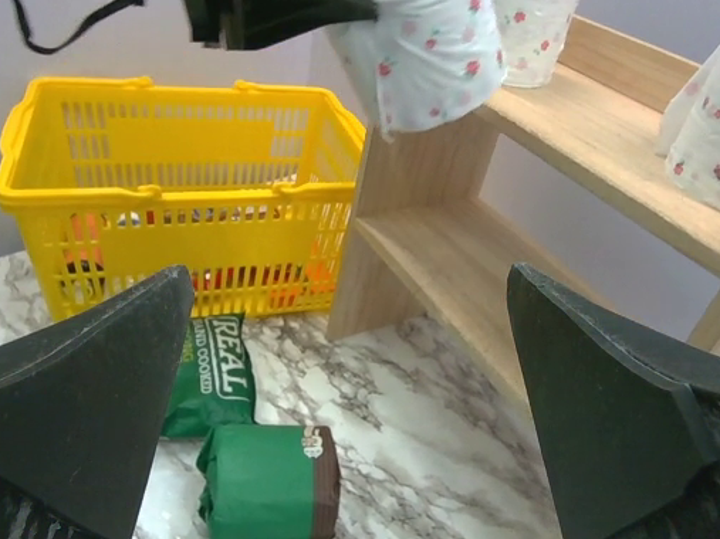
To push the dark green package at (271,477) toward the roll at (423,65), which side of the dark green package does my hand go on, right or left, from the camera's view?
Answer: Left
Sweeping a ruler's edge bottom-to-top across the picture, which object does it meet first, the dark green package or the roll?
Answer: The dark green package
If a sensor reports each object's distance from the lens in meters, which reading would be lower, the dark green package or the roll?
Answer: The roll
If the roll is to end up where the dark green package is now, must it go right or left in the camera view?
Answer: Left
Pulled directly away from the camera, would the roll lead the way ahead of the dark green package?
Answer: No
